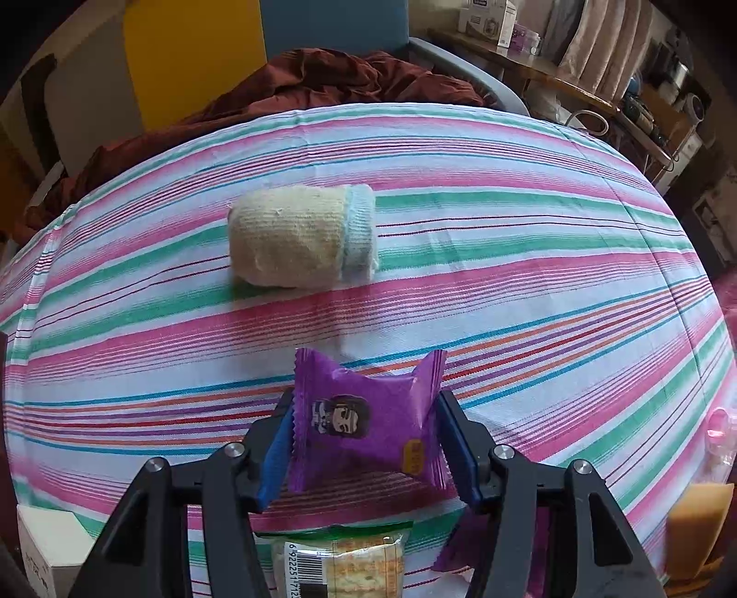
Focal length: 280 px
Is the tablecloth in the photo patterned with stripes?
Yes, the tablecloth has stripes in several colours.
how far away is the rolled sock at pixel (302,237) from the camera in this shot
Maybe 10.8 centimetres.
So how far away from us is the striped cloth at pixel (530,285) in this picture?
Estimated at 14.5 centimetres.
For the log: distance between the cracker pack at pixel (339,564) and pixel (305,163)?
Best guess: 23.4 centimetres.
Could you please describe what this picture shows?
The picture shows a black two-fingered gripper holding a purple packet over a striped tablecloth, with a rolled cream and light blue fabric item behind it, other packaged items nearby, and a chair draped with brown cloth in the background.
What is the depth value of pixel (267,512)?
It's 9.6 centimetres away.
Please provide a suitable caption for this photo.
A black gripper holds a purple wrapped packet above a table covered with a colourful striped cloth.
